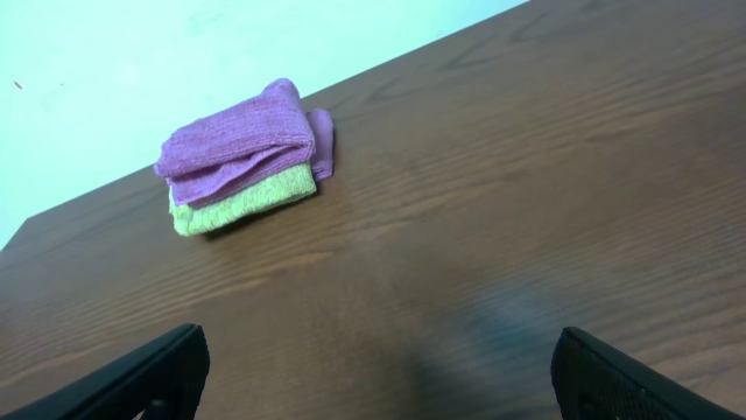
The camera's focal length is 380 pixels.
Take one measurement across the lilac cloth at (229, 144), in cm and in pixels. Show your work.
Actual span ≈ 19.6 cm
Endpoints: (157, 161), (331, 122)
Span in the image = sqrt((331 - 157)^2 + (161 - 122)^2) = 178 px
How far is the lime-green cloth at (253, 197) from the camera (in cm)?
37.7
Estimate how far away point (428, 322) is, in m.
0.252
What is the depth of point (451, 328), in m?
0.244
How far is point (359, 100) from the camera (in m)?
0.524
